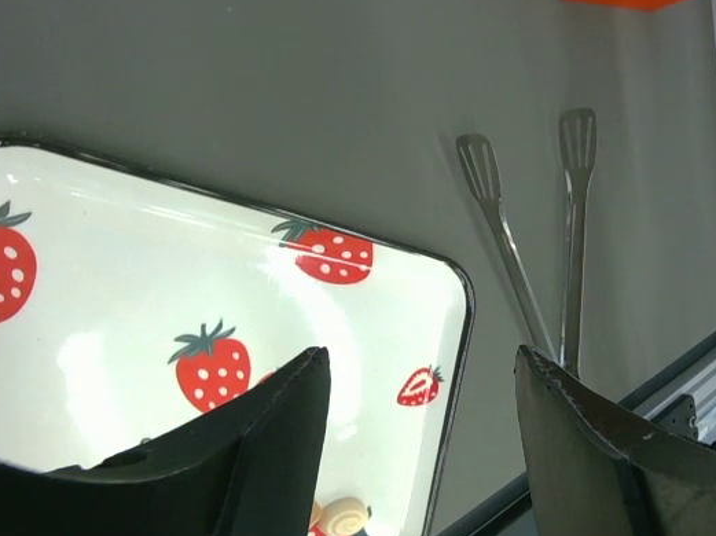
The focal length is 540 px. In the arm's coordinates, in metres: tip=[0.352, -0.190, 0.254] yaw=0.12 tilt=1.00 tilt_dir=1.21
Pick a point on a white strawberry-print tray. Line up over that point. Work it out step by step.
White strawberry-print tray: pixel (138, 296)
Going straight down, the gripper lands at: (213, 313)
Gap right in the picture ≈ -0.043 m
Gap up in the picture ≈ 0.012 m
Picture right, in the arm's axes = (cos(yaw), sin(yaw)) = (cos(0.12), sin(0.12)) = (0.993, 0.120)
Picture up, in the arm's axes = (-sin(yaw), cos(yaw)) = (-0.120, 0.993)
Move = gap right * picture right + gap up * picture up = -0.043 * (0.993, 0.120) + 0.012 * (-0.120, 0.993) = (-0.044, 0.007) m
Goal = tip + move = (0.352, -0.190) + (-0.044, 0.007) = (0.308, -0.183) m
Length of the move = sqrt((-0.044)^2 + 0.007^2) = 0.045 m
Lined up to begin with (within 0.02 m)? 0.045 >= 0.02, so no
